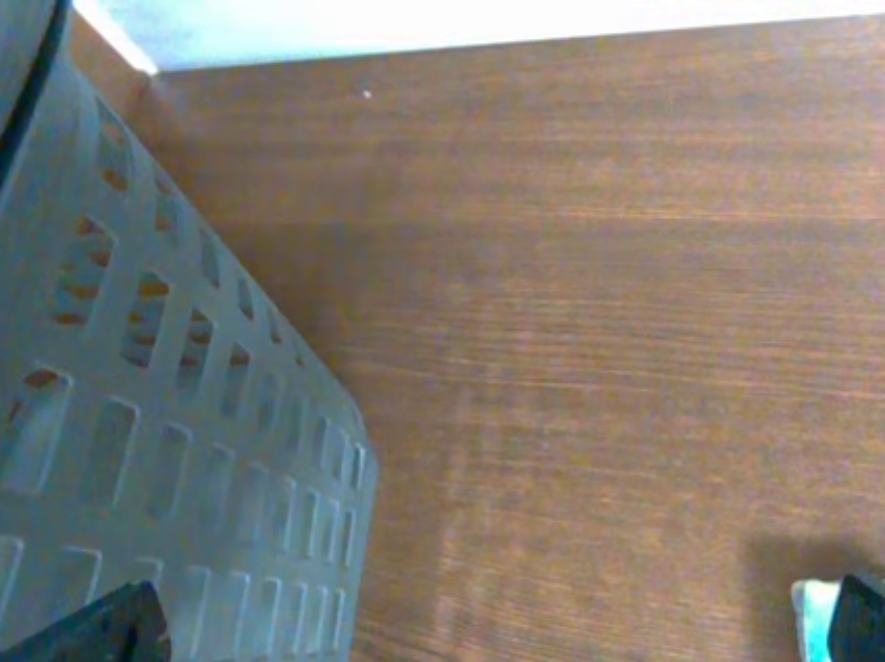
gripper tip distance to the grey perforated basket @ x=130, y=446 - 0.118 m
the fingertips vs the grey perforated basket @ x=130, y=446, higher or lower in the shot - lower
